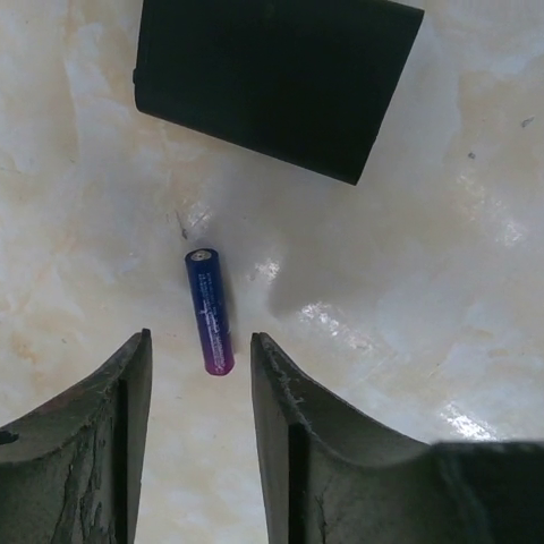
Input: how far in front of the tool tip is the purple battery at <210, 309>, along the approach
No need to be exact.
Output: 1 cm
